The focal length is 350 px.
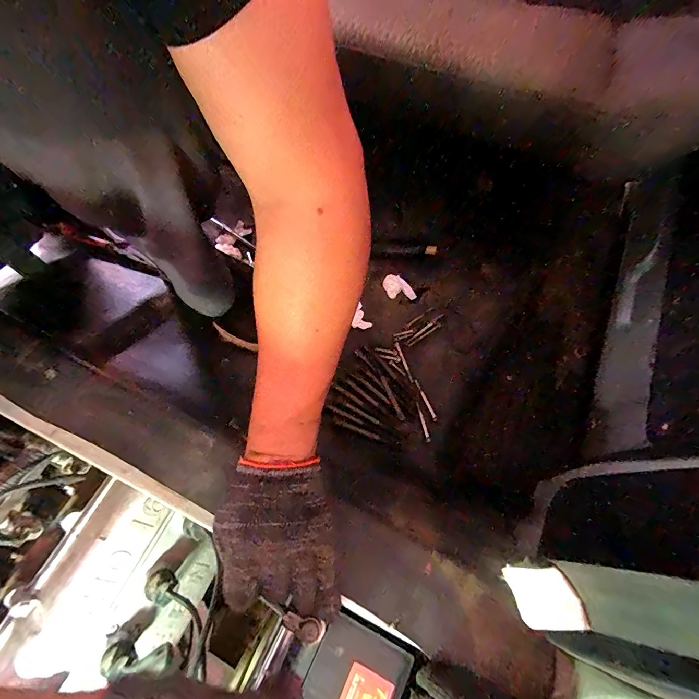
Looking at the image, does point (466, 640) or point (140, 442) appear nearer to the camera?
point (466, 640)

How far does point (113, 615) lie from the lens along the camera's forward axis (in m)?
0.391

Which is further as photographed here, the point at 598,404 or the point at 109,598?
the point at 598,404

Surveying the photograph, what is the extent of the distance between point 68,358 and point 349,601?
0.399 meters

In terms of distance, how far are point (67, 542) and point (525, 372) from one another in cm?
61.2

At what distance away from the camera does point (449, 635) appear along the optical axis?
0.310m

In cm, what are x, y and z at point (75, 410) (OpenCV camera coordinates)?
(-29.2, 6.5, 37.7)

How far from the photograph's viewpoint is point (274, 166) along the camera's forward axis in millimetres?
205

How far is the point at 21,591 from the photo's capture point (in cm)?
37.5

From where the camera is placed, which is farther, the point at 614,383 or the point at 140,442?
the point at 614,383

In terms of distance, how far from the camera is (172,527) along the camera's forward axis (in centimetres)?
44.6

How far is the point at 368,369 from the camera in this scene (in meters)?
0.530

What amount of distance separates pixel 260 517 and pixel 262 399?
0.094 m

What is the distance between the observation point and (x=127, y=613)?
1.339 ft

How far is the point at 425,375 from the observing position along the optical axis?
56.1 centimetres

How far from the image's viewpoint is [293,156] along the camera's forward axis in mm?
203

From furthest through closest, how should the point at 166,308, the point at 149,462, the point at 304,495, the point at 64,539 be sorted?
1. the point at 166,308
2. the point at 64,539
3. the point at 149,462
4. the point at 304,495

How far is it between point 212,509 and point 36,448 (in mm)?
208

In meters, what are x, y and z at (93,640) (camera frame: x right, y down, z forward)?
(-0.273, 0.310, 0.378)

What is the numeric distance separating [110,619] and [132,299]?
1.334 ft

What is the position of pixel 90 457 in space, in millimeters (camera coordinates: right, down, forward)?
(-262, 110, 359)

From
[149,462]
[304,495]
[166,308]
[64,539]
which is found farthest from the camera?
[166,308]

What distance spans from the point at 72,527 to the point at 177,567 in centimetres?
13.3
